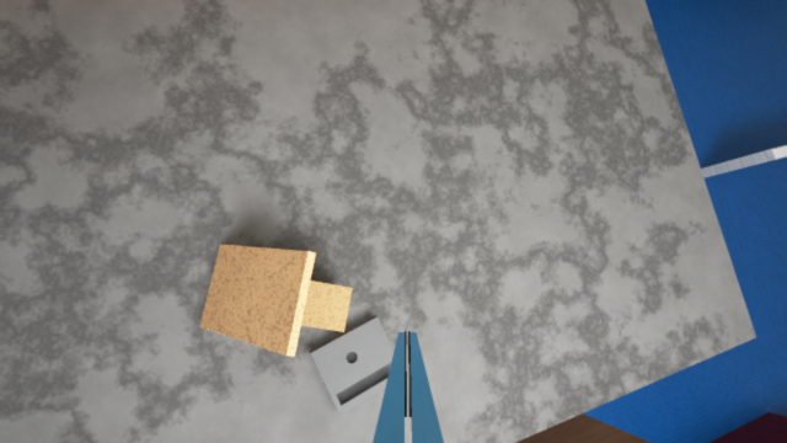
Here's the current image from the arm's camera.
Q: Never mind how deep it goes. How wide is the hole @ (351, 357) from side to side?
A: 1.5 cm.
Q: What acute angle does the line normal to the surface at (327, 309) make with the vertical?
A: 0 deg.
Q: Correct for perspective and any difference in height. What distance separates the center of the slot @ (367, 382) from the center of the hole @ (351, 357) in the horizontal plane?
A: 4.1 cm.
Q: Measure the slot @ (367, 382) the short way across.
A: 1.6 cm.
